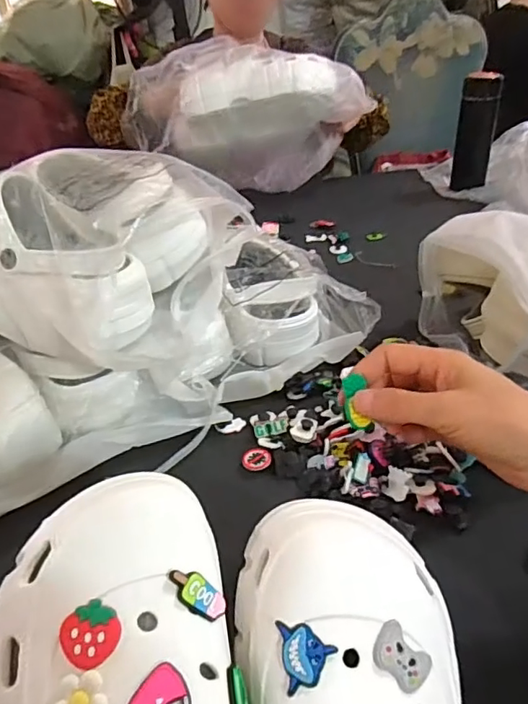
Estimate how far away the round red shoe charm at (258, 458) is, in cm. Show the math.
Edges: (241, 459), (272, 459)
Physical span ≈ 2.7 cm
Span in the image = 272 − 241 = 31 px
Focal length ≈ 550 px
Distance from the camera = focal length × physical span / span in the image = 550 × 2.7 / 31 = 47.9 cm
